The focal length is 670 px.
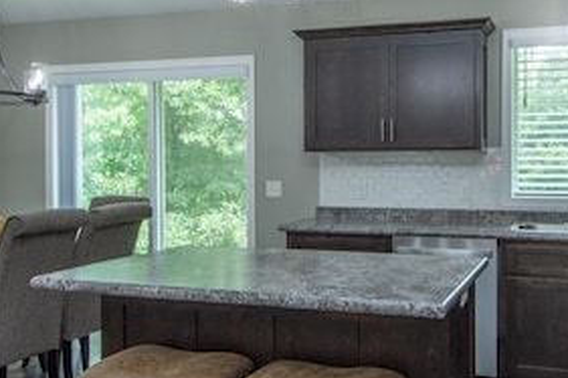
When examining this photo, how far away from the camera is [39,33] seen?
564 cm

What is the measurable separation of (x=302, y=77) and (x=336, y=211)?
983mm

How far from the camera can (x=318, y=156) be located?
15.6 feet

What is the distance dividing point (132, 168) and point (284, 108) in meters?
1.43

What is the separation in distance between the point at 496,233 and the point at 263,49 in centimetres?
219

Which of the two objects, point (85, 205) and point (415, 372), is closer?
point (415, 372)

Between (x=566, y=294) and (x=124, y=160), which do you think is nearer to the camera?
(x=566, y=294)

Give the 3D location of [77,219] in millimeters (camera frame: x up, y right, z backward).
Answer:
(-144, -990, -3392)

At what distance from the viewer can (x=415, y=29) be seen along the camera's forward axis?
4.05 m

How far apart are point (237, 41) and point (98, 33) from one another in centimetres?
123

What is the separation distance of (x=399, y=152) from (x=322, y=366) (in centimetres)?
257

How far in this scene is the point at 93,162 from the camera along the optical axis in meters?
5.65

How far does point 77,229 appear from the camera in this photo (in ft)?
11.4

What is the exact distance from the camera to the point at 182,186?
535 cm

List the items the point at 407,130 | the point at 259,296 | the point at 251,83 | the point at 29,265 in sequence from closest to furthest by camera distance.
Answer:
1. the point at 259,296
2. the point at 29,265
3. the point at 407,130
4. the point at 251,83

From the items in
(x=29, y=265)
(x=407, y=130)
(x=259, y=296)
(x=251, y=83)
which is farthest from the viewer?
(x=251, y=83)

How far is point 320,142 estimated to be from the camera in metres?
4.36

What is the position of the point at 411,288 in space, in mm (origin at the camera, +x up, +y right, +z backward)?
(-291, 379, -1959)

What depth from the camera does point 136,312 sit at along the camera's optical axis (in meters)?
2.49

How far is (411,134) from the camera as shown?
412 cm

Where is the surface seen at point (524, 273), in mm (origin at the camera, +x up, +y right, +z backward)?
(-471, 1339, -3627)

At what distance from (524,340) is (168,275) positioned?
2.28 meters

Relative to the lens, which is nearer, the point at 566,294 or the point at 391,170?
the point at 566,294
